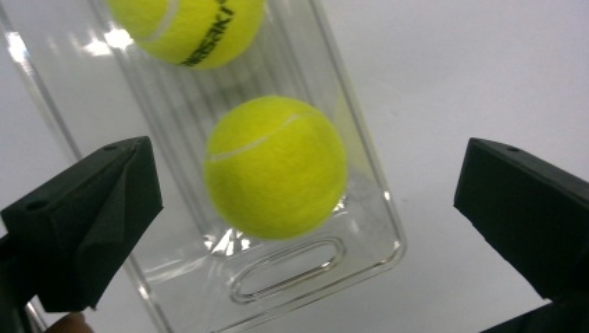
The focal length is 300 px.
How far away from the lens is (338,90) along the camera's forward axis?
7.03 inches

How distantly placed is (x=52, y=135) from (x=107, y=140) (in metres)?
0.030

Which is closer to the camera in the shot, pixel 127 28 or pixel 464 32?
pixel 127 28

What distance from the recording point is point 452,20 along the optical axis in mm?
178

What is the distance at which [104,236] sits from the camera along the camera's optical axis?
0.213ft

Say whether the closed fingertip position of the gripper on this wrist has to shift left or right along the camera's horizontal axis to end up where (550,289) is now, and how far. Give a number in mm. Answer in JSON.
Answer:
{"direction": "right", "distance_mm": 51}

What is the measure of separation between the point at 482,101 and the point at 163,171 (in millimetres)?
200

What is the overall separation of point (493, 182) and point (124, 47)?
0.602 feet

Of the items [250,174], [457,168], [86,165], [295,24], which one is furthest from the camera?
[457,168]

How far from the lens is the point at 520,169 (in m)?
0.070

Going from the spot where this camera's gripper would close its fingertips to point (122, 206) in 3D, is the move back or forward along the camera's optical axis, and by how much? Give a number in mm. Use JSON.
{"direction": "back", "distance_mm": 37}

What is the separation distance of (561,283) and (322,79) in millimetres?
142

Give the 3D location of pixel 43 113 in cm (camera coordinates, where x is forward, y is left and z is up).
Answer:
(16.7, 14.0, 3.0)

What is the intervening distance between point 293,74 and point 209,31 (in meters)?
0.068

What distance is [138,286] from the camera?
18.5 cm

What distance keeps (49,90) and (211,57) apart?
4.21 inches

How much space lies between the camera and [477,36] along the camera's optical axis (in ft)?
0.592

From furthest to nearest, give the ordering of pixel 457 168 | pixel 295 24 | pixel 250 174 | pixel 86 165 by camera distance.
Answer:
1. pixel 457 168
2. pixel 295 24
3. pixel 250 174
4. pixel 86 165

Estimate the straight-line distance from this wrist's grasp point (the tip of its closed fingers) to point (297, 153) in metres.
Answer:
0.009

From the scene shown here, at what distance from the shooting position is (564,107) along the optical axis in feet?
0.630

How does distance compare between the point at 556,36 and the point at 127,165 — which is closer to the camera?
the point at 127,165

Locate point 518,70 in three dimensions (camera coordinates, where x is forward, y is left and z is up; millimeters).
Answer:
(186, -139, 60)

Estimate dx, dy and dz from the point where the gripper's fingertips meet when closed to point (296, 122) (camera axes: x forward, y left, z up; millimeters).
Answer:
(10, 4, 12)

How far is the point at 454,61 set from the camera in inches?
7.15

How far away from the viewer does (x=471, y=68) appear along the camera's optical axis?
183mm

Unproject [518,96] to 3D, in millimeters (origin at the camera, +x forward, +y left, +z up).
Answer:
(188, -141, 44)
